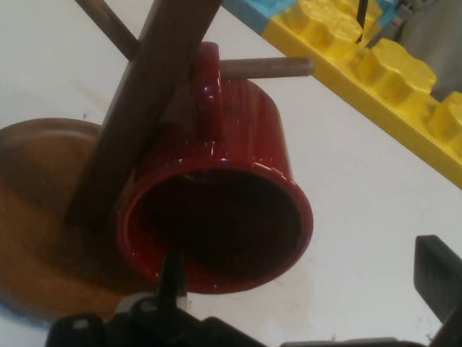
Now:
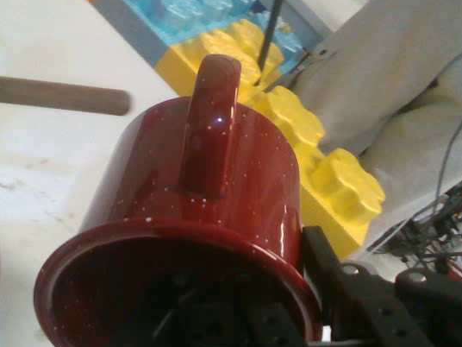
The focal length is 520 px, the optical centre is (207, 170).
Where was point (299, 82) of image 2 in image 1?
[404, 32]
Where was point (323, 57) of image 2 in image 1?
[426, 3]
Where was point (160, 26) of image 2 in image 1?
[258, 1]
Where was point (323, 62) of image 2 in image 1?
[427, 9]
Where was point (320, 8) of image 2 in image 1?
out of view
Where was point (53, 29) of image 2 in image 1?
hidden
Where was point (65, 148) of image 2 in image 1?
hidden
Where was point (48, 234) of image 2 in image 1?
hidden
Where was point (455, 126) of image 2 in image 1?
out of view
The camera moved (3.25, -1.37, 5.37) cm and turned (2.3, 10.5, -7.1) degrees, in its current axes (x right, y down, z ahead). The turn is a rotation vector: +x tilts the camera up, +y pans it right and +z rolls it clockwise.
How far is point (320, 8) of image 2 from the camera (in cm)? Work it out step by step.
Match in image 1: out of view, so can't triangulate
Depth by eye ≈ 130.5 cm
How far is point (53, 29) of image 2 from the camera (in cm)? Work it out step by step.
Match in image 1: hidden, so can't triangulate
Depth by eye ≈ 49.2 cm
